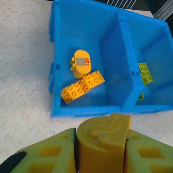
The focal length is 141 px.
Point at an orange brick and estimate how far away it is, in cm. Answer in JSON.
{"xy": [103, 144], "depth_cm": 7.0}
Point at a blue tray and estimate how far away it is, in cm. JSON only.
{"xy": [55, 108], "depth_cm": 23.2}
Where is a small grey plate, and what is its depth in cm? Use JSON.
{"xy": [80, 62], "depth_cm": 32.5}
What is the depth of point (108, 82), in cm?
35.2
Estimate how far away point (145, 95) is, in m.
0.409
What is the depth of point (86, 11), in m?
0.313
